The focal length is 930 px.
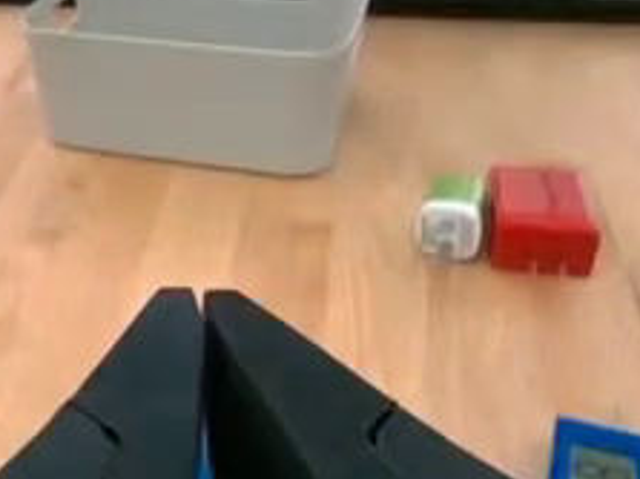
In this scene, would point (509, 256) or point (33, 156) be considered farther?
point (33, 156)

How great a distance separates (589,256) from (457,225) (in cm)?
6.1

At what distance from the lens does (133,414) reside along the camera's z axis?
74 millimetres

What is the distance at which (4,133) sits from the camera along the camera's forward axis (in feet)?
1.89

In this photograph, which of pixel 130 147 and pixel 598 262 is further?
pixel 130 147

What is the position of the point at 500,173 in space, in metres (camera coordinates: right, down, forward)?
(0.090, -0.035, 0.512)

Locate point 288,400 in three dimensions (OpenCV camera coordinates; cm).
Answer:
(-0.3, 1.3, 7.9)

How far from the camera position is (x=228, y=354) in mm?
89

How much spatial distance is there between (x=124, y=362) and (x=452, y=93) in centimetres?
58.2

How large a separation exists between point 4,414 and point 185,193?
185 millimetres

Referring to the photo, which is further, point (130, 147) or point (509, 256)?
point (130, 147)

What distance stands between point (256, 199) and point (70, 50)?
138 mm

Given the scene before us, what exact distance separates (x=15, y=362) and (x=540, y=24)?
1.641 ft

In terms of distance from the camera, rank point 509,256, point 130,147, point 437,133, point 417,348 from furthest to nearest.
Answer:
point 437,133 > point 130,147 > point 509,256 > point 417,348

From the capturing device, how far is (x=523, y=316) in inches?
18.34

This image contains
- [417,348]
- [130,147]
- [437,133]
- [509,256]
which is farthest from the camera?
[437,133]

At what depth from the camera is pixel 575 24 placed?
0.75 metres

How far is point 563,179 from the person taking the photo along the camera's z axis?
0.51 m

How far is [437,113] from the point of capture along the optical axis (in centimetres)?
62.2

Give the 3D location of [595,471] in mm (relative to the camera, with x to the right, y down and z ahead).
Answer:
(96, 84, 378)

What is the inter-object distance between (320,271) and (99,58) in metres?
0.17

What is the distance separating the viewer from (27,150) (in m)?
0.56

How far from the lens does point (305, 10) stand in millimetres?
605
